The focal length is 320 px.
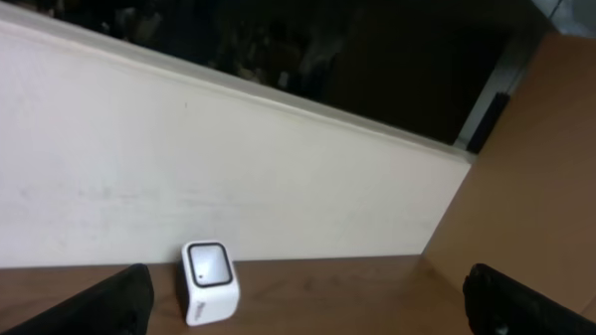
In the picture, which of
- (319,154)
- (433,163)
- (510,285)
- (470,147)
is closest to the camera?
(510,285)

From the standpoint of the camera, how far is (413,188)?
2.976ft

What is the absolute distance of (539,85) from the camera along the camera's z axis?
856 millimetres

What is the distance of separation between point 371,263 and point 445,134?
0.435 m

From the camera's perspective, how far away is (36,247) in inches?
20.35

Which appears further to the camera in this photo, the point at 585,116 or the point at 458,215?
the point at 458,215

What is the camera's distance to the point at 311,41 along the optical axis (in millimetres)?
607

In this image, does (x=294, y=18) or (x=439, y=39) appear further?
(x=439, y=39)

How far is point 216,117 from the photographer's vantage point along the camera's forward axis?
1.806ft

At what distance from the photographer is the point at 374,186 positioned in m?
0.826

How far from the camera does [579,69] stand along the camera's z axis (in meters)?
0.785

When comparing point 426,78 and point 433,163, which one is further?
point 433,163

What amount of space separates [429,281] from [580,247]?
15.67 inches

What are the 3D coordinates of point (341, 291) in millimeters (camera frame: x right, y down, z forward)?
(106, 302, 778)

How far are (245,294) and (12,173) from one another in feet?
1.403

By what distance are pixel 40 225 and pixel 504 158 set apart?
42.66 inches

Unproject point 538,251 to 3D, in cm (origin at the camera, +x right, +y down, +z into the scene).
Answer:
(62.7, 21.8, 81.7)

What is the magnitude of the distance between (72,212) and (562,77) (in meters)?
1.130

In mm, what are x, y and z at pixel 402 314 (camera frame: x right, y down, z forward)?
(258, 364, 786)

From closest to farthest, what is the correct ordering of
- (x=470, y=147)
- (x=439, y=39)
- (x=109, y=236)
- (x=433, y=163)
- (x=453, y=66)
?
(x=109, y=236), (x=439, y=39), (x=453, y=66), (x=433, y=163), (x=470, y=147)

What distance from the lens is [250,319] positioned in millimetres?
594

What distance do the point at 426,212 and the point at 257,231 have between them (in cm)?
56.8

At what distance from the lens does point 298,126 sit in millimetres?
634
